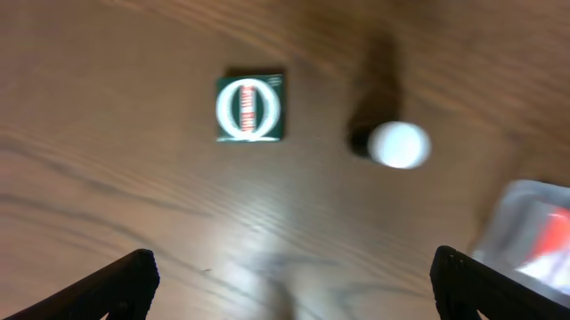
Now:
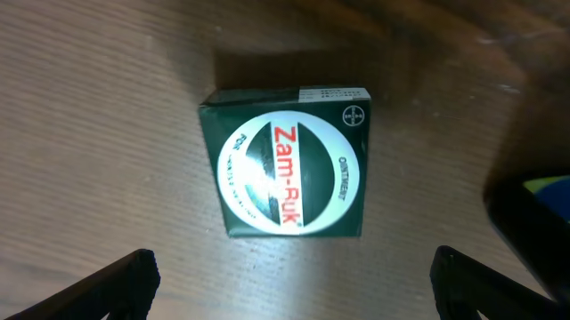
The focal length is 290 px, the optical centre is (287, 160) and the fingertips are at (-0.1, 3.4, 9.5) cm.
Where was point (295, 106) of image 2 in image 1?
[252, 77]
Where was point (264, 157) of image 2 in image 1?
[237, 98]
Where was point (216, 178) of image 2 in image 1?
[215, 107]
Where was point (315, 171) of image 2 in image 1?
[259, 105]
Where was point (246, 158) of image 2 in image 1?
[229, 98]
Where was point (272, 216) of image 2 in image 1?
[239, 127]
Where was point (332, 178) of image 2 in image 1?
[267, 108]
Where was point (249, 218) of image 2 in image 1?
[228, 128]
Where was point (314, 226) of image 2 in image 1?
[259, 132]
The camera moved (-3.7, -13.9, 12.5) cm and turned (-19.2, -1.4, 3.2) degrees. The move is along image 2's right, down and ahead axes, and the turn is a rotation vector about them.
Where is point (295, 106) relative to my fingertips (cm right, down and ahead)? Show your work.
Same point in image 1: (252, 77)
Lens distortion: small
Corrected for the turn = (252, 77) rotated by (19.2, 1.4, -3.2) degrees = (245, -41)
Shift in y = -41 - 106 = -147 px
Pixels from centre = -41 - 160 = -201 px
Depth = (focal length · move down - pixels from centre · move ahead) / shift = (290 · (-13.9) - (-201) · 12.5) / (-147) = (-4031 - (-2512.5)) / (-147) = -1518.5 / (-147) = 10.3 cm
Right of the camera = (x - centre x) · depth / focal length = (295 - 287) · 10.3 / 290 = 0.3 cm
Down from the camera = (y - centre y) · depth / focal length = (106 - 160) · 10.3 / 290 = -1.9 cm
From the fingertips = (right, down, depth) - fingertips = (0.3, -1.9, 10.3) - (-0.1, 3.4, 9.5) = (0.4, -5.3, 0.8) cm
Between the fingers? no
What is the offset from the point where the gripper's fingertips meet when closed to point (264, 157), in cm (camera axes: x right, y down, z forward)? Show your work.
Same point in image 1: (237, 98)
Lens distortion: small
Corrected for the turn = (237, 98) rotated by (19.2, 1.4, -3.2) degrees = (231, -12)
Shift in y = -12 - 157 = -169 px
Pixels from centre = -12 - 160 = -172 px
Depth = (focal length · move down - pixels from centre · move ahead) / shift = (290 · (-13.9) - (-172) · 12.5) / (-169) = (-4031 - (-2150)) / (-169) = -1881 / (-169) = 11.1 cm
Right of the camera = (x - centre x) · depth / focal length = (264 - 287) · 11.1 / 290 = -0.9 cm
Down from the camera = (y - centre y) · depth / focal length = (157 - 160) · 11.1 / 290 = -0.1 cm
From the fingertips = (right, down, depth) - fingertips = (-0.9, -0.1, 11.1) - (-0.1, 3.4, 9.5) = (-0.8, -3.5, 1.6) cm
Between the fingers? no
